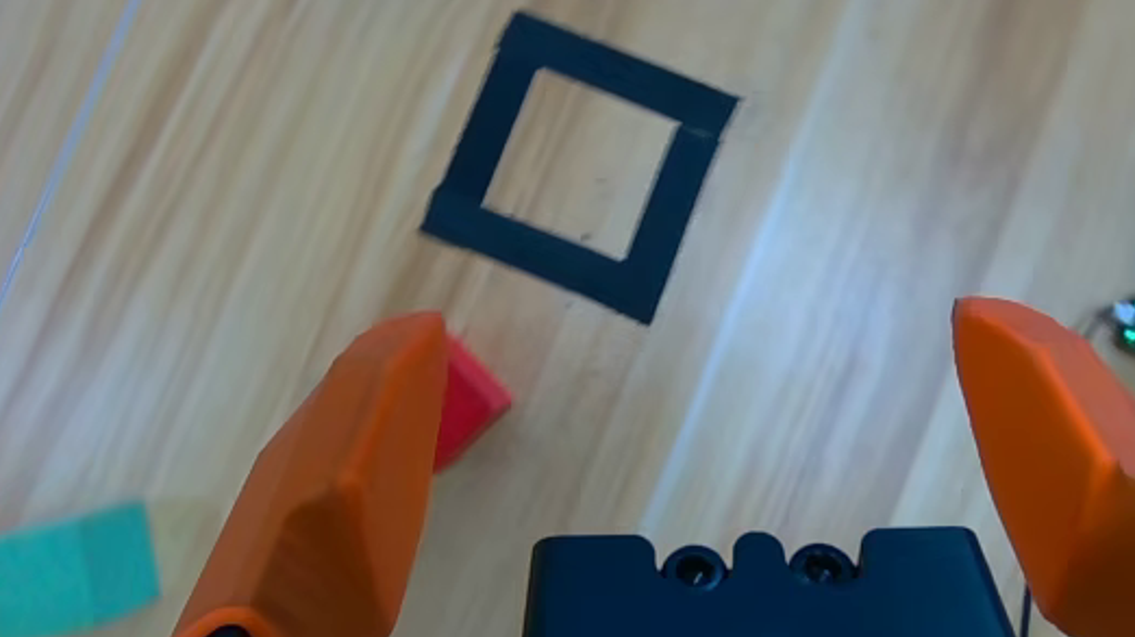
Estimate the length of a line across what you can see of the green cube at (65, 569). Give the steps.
Physical size ≈ 4.0 cm
Edge pixels: (53, 523), (81, 630)
Size in the image = √((81 − 53)² + (630 − 523)²) = 111 px
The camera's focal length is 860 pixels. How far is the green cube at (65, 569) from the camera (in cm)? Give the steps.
Distance from the camera = focal length × physical size / size in the image = 860 × 4.0 / 111 = 31.0 cm
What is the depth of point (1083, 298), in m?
0.345
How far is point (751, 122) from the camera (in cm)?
35.4
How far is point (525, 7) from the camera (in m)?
0.360
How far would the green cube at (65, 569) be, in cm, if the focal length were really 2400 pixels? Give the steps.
Distance from the camera = focal length × physical size / size in the image = 2400 × 4.0 / 111 = 86.5 cm
